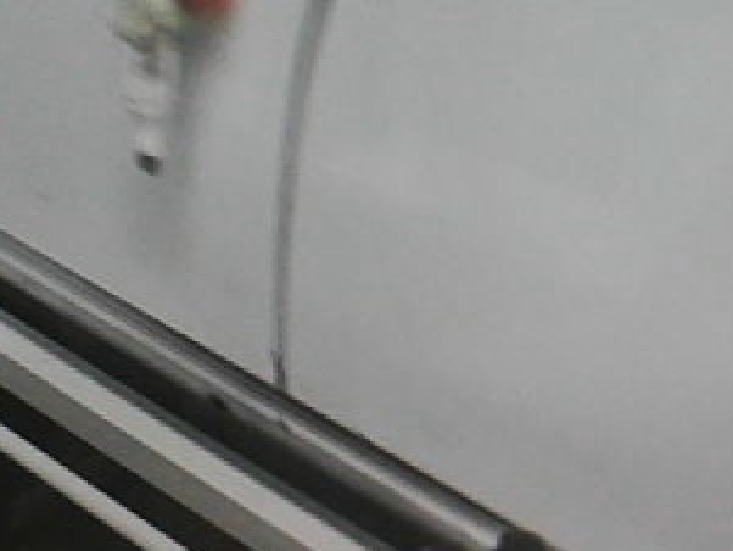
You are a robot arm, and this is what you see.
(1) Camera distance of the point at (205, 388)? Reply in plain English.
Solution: Looking through the camera, the point at (205, 388) is about 428 mm away.
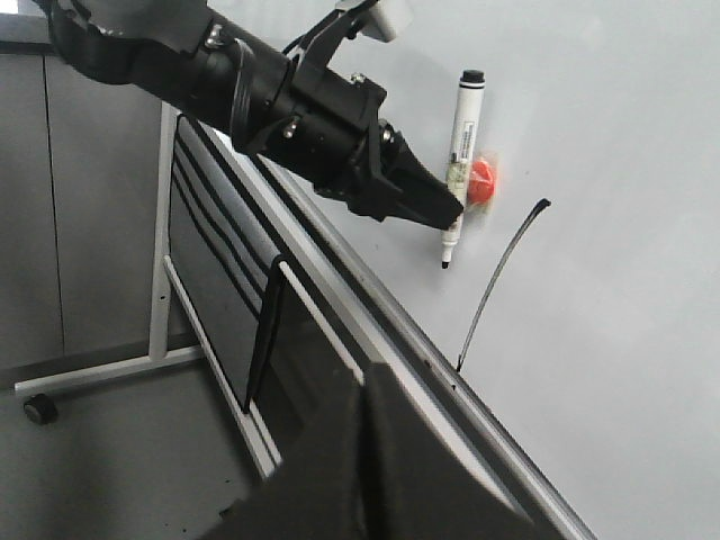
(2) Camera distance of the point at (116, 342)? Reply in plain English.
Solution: Looking through the camera, the point at (116, 342) is about 1195 mm away.
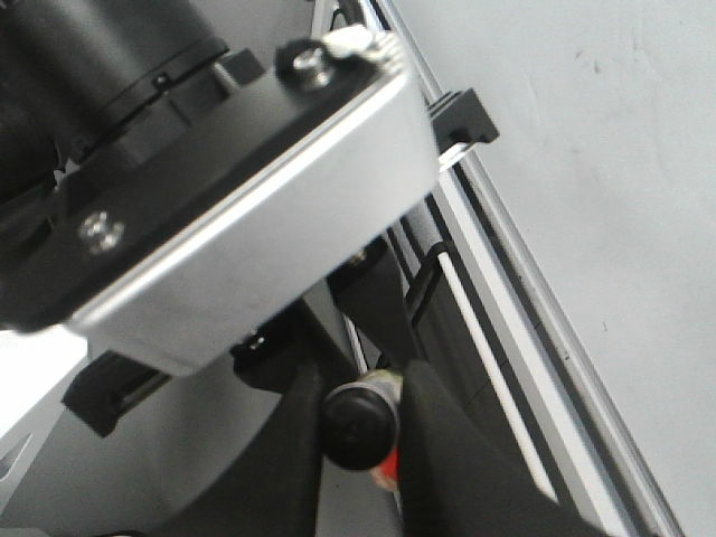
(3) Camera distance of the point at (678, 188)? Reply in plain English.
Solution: Looking through the camera, the point at (678, 188) is about 260 mm away.
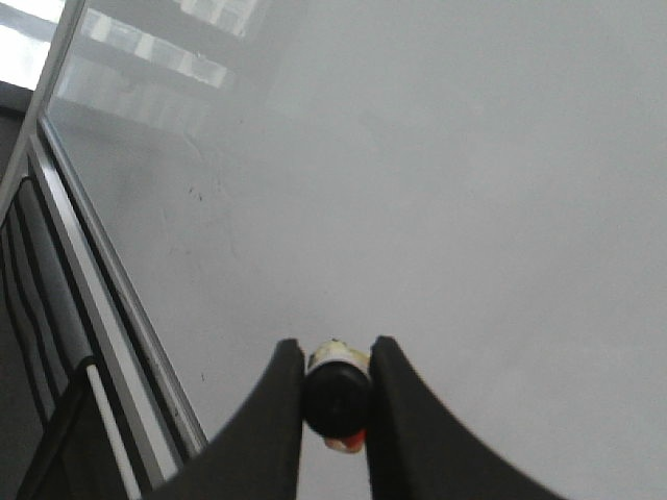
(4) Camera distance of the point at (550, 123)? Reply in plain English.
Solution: Looking through the camera, the point at (550, 123) is about 232 mm away.
